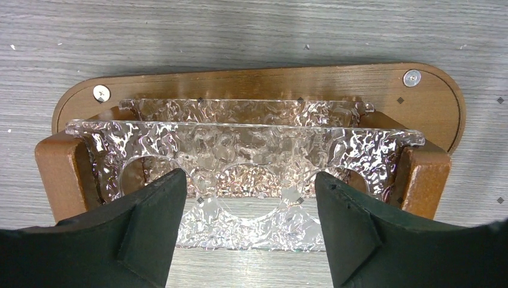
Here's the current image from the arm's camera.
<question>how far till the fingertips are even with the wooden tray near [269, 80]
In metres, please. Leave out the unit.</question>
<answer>0.067</answer>
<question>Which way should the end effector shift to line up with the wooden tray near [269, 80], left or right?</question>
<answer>right</answer>
